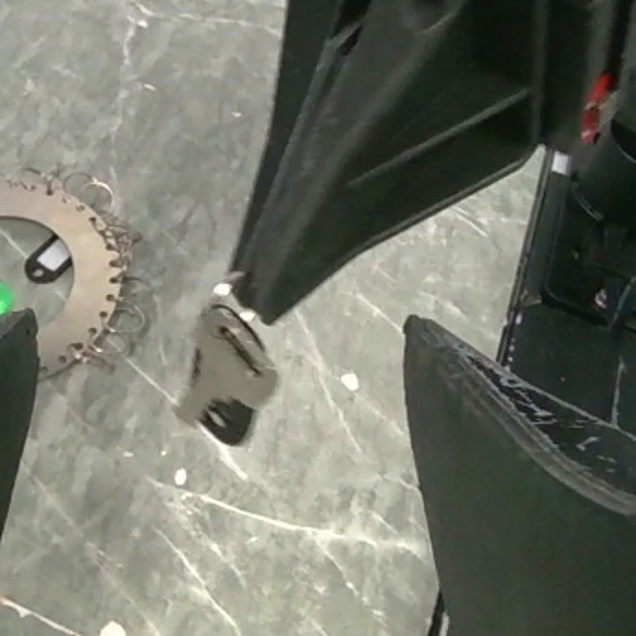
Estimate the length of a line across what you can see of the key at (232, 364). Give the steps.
Actual size ≈ 2.2 cm
Opposite edges: (194, 355), (279, 377)
Size in pixels = √((279 − 194)² + (377 − 355)²) = 88 px
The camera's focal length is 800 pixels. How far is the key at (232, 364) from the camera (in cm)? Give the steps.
Depth = focal length × actual size ÷ size in pixels = 800 × 2.2 ÷ 88 = 20.0 cm
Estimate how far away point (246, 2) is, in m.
0.649
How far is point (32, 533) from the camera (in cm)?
37.0
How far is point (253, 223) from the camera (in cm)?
18.0
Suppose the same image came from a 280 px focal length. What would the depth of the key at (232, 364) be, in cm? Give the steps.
Depth = focal length × actual size ÷ size in pixels = 280 × 2.2 ÷ 88 = 7.0 cm
